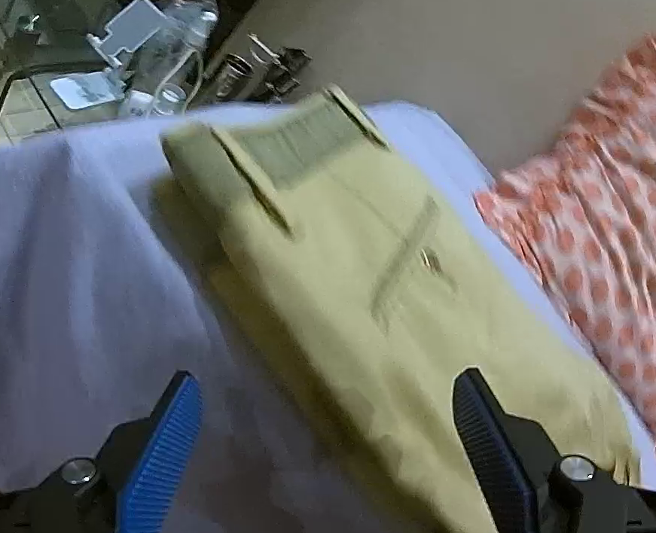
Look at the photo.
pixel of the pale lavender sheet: (45, 285)
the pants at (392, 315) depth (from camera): 0.179 m
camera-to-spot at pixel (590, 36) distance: 0.545 m
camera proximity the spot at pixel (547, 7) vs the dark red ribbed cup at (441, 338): Can't see any dark red ribbed cup
